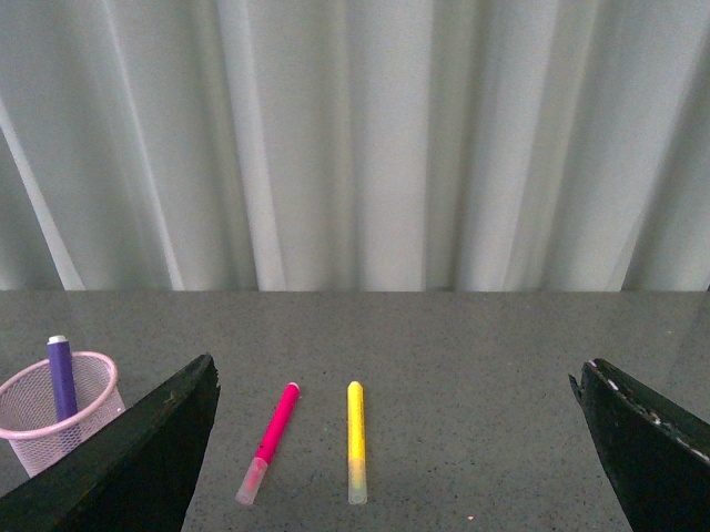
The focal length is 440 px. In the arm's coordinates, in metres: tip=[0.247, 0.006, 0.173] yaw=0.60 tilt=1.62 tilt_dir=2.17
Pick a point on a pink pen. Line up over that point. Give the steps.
Pink pen: pixel (270, 442)
Where the gripper would land: below the picture
Error right in the picture ≈ -0.093 m
Error up in the picture ≈ 0.206 m
Picture right, in the arm's axes = (cos(yaw), sin(yaw)) = (cos(0.60), sin(0.60)) = (0.825, 0.565)
Picture up, in the arm's axes = (-sin(yaw), cos(yaw)) = (-0.565, 0.825)
Move = error right · picture right + error up · picture up = -0.093 · (0.825, 0.565) + 0.206 · (-0.565, 0.825) = (-0.193, 0.117) m
New position = tip + move = (0.247, 0.006) + (-0.193, 0.117) = (0.054, 0.123) m
Distance to move = √((-0.193)² + 0.117²) = 0.226 m
Lined up before the move (within 0.02 m)? 0.226 ≥ 0.02, so no
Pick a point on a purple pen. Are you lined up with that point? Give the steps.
Purple pen: pixel (58, 346)
Where the gripper would land: below the picture
Error right in the picture ≈ -0.244 m
Error up in the picture ≈ 0.198 m
Picture right, in the arm's axes = (cos(yaw), sin(yaw)) = (cos(0.60), sin(0.60)) = (0.825, 0.565)
Picture up, in the arm's axes = (-sin(yaw), cos(yaw)) = (-0.565, 0.825)
Move = error right · picture right + error up · picture up = -0.244 · (0.825, 0.565) + 0.198 · (-0.565, 0.825) = (-0.313, 0.025) m
New position = tip + move = (0.247, 0.006) + (-0.313, 0.025) = (-0.066, 0.031) m
Distance to move = √((-0.313)² + 0.025²) = 0.314 m
Lined up (within 0.02 m)? 0.314 ≥ 0.02, so no
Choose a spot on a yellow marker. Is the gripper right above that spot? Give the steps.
Yellow marker: pixel (356, 409)
Where the gripper would land: below the picture
Error right in the picture ≈ -0.014 m
Error up in the picture ≈ 0.243 m
Picture right, in the arm's axes = (cos(yaw), sin(yaw)) = (cos(0.60), sin(0.60)) = (0.825, 0.565)
Picture up, in the arm's axes = (-sin(yaw), cos(yaw)) = (-0.565, 0.825)
Move = error right · picture right + error up · picture up = -0.014 · (0.825, 0.565) + 0.243 · (-0.565, 0.825) = (-0.149, 0.193) m
New position = tip + move = (0.247, 0.006) + (-0.149, 0.193) = (0.098, 0.199) m
Distance to move = √((-0.149)² + 0.193²) = 0.244 m
Lined up (within 0.02 m)? 0.244 ≥ 0.02, so no
